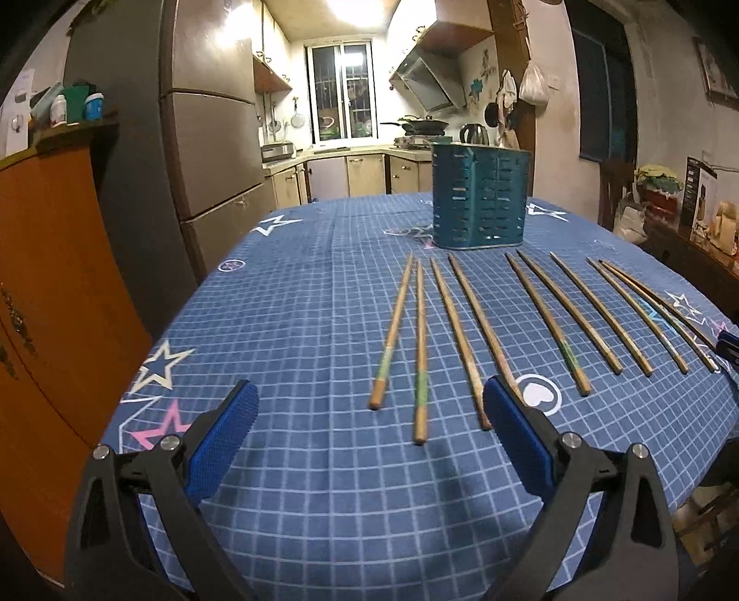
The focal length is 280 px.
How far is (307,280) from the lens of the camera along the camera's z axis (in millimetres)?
314

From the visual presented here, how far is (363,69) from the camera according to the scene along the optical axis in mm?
2522

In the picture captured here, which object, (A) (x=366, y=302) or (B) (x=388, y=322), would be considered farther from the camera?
(A) (x=366, y=302)

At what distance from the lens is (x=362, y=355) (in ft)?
0.67

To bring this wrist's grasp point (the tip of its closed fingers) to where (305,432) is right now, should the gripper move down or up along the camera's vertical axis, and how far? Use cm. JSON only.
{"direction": "down", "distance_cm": 3.9}

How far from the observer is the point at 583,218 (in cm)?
52.0

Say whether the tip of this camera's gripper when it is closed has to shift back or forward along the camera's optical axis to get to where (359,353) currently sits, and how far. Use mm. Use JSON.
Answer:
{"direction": "forward", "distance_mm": 76}

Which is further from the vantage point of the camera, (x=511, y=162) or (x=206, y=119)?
(x=206, y=119)

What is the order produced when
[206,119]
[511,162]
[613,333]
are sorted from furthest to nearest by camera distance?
[206,119] > [511,162] > [613,333]

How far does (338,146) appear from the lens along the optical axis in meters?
2.93

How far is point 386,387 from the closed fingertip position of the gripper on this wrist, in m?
0.05

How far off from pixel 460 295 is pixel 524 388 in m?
0.12

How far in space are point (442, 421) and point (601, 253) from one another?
0.41 meters

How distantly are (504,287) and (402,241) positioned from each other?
16.9cm

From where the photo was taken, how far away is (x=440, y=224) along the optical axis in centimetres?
35.7

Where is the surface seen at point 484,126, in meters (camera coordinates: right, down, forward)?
(0.707, -1.118, 1.413)

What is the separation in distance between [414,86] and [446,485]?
290.0 cm

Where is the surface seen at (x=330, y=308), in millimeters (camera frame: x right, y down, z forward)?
(-37, 3, 261)

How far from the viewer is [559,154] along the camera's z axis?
112.6cm

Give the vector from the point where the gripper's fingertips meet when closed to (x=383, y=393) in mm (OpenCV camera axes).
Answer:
(8, 19, 39)

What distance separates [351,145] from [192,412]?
3396 millimetres

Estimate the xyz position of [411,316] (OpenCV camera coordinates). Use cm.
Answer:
(3.5, 1.0, 24.1)

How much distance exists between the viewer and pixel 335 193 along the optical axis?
2.81m

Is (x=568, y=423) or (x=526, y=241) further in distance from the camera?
(x=526, y=241)

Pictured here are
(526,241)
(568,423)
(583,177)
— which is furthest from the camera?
(583,177)

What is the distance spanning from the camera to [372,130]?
2976 millimetres

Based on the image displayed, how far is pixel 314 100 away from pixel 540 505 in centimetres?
369.7
